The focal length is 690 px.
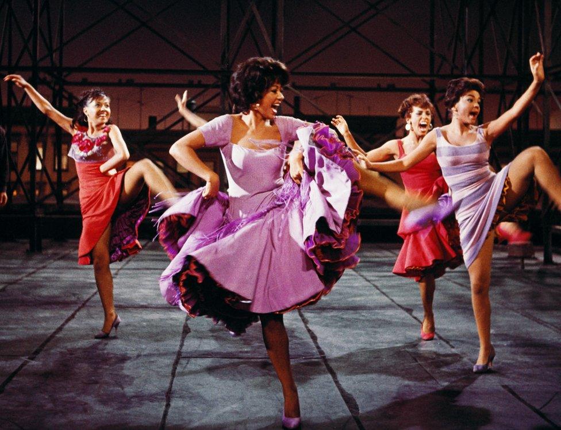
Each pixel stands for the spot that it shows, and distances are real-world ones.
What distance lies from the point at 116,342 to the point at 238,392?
1274 mm

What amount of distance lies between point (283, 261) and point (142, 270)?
519cm

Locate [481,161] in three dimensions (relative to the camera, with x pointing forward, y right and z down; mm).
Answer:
(3684, 1069, -284)

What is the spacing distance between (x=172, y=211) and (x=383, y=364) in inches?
58.4

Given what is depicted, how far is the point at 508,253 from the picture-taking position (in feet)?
28.8

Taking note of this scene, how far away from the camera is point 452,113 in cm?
382

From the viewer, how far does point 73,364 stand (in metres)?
3.64

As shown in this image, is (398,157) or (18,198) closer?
(398,157)

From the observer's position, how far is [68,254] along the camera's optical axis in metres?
9.16

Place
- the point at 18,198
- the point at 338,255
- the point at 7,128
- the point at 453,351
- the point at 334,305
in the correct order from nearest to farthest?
the point at 338,255, the point at 453,351, the point at 334,305, the point at 7,128, the point at 18,198

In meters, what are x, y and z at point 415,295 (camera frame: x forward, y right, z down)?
(6.07, 1.18, 0.70)

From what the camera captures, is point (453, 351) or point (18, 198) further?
point (18, 198)

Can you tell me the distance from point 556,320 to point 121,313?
3.15 meters

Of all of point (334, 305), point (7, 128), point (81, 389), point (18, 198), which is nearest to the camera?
point (81, 389)

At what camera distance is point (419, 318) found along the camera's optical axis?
5004 mm

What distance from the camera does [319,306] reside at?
550 cm

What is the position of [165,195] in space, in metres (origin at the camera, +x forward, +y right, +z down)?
(3.92, -0.65, -0.11)

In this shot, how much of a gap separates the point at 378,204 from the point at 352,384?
16.6m

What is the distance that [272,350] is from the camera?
2811 millimetres

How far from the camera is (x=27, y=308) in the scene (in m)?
5.24

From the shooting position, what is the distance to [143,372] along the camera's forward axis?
3496mm

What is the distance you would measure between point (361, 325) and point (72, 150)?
228cm

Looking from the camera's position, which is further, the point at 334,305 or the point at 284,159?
the point at 334,305
